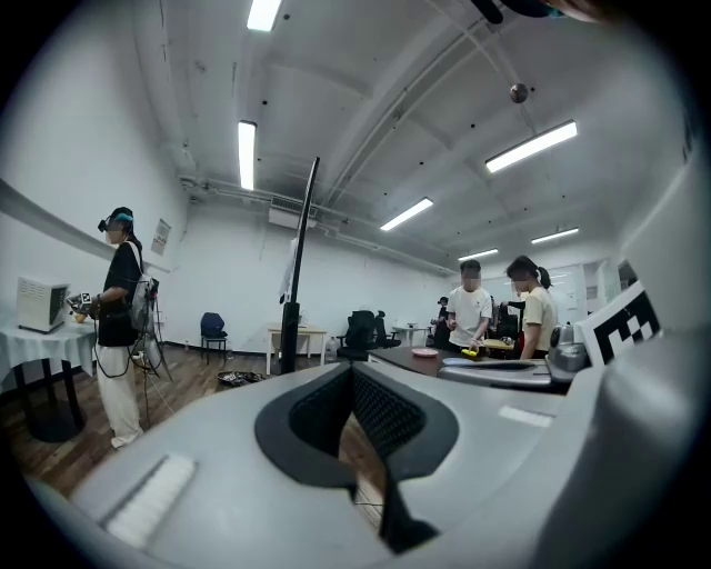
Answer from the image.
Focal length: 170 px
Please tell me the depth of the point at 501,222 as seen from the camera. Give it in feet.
roughly 13.0 feet
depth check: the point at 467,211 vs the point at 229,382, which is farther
the point at 467,211
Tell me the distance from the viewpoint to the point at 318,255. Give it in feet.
roughly 13.1 feet
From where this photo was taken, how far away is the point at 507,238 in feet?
roughly 14.9 feet
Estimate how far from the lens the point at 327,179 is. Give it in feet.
roughly 9.2 feet
